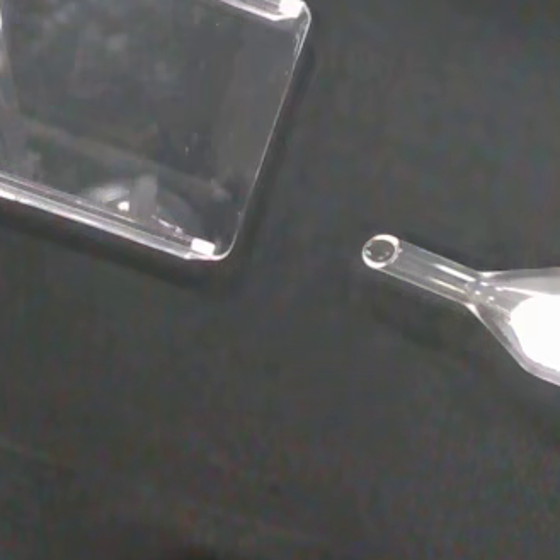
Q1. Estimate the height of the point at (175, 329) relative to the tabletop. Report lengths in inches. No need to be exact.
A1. It's 0 inches up.

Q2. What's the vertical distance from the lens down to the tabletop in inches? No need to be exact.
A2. It's 12 inches up.

